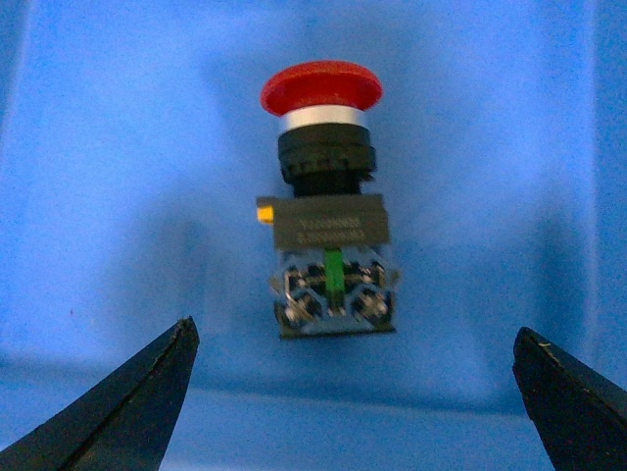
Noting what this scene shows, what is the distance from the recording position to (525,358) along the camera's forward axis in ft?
0.31

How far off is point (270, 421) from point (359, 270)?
0.202 ft

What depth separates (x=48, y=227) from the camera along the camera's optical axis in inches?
5.63

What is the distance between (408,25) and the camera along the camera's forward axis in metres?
0.15

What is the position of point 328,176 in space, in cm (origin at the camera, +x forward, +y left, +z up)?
(11.3, -0.4, 1.9)

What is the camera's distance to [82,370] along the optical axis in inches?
5.34

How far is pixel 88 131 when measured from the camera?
148 millimetres

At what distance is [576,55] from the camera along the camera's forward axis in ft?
0.50

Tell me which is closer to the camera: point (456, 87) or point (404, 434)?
point (404, 434)

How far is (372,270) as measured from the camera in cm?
11.0

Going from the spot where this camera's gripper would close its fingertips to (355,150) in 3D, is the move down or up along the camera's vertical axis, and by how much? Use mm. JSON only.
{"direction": "up", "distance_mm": 47}

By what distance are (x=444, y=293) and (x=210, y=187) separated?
0.09 meters

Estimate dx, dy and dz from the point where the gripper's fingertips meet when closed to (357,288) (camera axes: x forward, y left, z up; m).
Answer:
(0.008, -0.003, 0.008)

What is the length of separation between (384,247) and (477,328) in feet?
0.18

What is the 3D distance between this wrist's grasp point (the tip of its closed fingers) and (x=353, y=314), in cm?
0.7

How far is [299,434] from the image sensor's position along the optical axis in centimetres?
12.8

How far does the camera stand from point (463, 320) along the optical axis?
13.7 centimetres

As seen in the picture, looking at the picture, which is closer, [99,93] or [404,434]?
[404,434]

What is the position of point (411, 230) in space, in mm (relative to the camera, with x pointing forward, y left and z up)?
(142, -36, 4)

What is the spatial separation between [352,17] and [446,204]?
0.271 feet

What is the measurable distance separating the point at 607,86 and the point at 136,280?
0.623ft

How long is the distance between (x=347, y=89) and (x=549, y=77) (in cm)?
9.3

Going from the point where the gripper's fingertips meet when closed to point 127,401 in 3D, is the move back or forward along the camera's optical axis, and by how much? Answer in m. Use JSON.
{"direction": "back", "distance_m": 0.031}

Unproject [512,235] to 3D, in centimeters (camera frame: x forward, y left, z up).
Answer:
(14.2, -7.3, 0.2)
